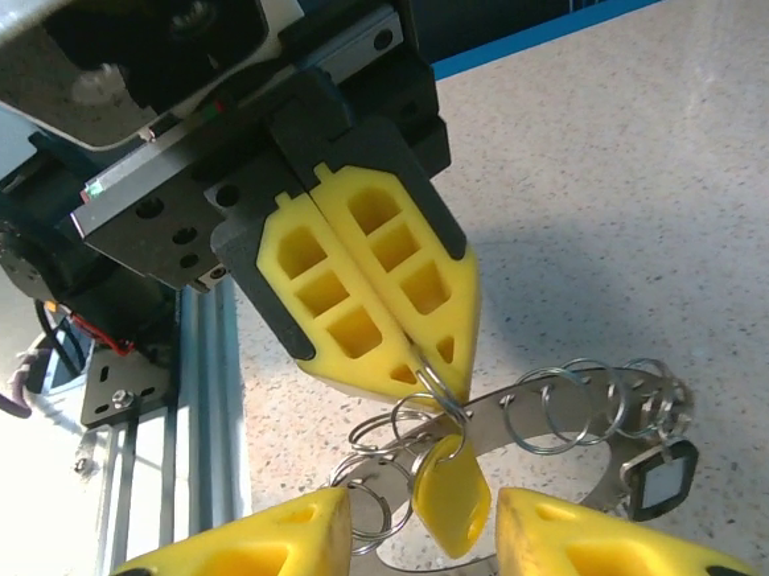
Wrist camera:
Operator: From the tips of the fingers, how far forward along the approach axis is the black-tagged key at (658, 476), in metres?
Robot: 0.047 metres.
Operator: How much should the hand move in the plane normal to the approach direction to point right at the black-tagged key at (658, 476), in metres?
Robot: 0.069 metres right; 0.035 metres down.
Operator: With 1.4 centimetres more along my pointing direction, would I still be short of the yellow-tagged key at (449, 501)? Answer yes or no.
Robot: Yes.
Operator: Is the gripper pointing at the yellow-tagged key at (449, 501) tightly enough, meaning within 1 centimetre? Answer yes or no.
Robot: No.
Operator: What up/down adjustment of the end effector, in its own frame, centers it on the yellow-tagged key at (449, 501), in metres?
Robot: 0.025 metres down.
